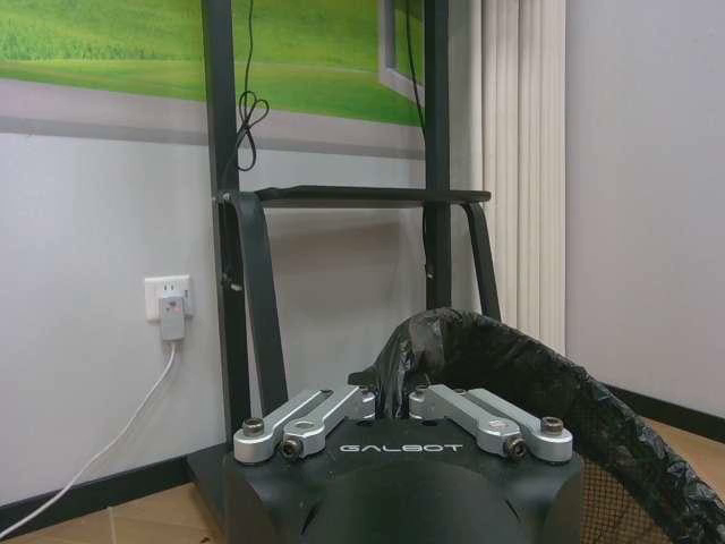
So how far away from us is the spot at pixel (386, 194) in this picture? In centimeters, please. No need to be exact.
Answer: approx. 78 centimeters
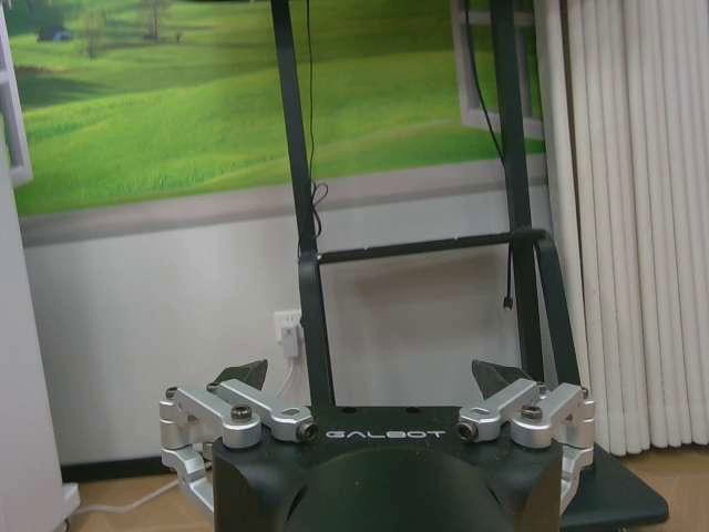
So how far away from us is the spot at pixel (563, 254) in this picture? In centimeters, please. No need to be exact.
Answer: approx. 105 centimeters
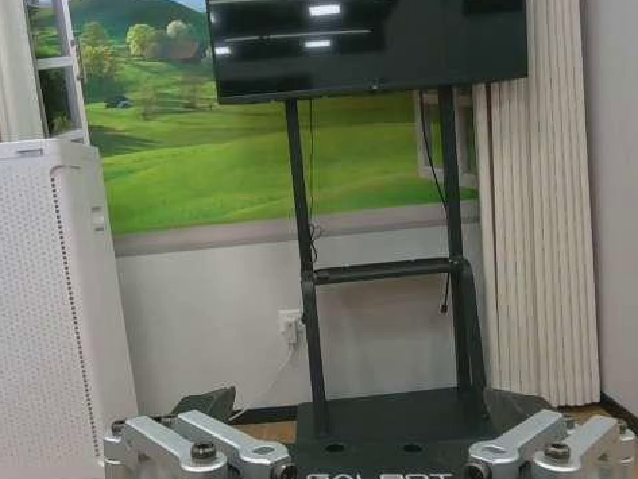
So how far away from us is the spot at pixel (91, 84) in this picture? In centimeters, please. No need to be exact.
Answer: approx. 193 centimeters
